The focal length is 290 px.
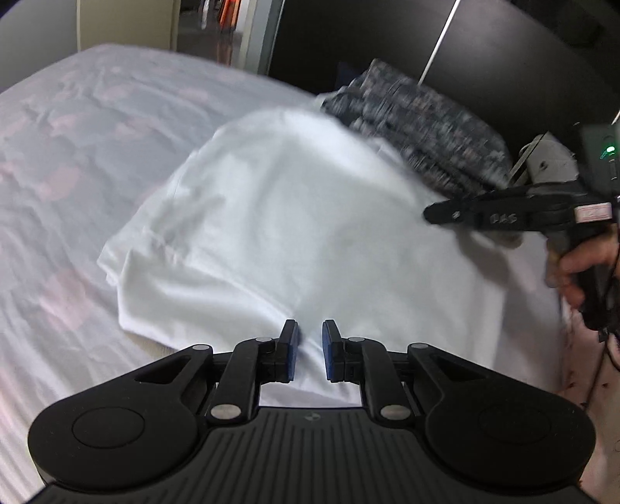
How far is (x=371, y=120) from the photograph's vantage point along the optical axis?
0.260 m

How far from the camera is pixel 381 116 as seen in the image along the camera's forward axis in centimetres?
26.1

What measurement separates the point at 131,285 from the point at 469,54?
135.0 centimetres

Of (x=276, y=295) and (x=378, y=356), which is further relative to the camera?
(x=276, y=295)

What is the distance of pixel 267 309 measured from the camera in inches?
5.79

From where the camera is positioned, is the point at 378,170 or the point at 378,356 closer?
the point at 378,356

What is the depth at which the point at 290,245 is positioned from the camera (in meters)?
0.178

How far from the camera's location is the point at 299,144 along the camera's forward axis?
241mm

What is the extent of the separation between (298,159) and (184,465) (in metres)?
0.224

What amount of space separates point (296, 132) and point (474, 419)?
258 mm

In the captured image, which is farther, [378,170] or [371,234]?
[378,170]

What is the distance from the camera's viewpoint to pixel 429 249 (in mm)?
198

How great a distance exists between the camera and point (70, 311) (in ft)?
0.551

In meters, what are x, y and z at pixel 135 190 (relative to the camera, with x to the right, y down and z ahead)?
(-0.186, -0.069, 0.256)

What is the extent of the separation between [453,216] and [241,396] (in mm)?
200

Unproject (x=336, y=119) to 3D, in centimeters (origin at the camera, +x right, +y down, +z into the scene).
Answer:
(2.6, -13.8, 26.4)

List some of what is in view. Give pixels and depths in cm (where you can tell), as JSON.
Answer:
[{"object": "white garment", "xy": [295, 217], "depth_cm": 19.2}, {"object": "bed sheet", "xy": [78, 136]}, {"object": "dark wardrobe", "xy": [504, 47], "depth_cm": 72.2}]

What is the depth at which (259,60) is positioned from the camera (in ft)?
4.088
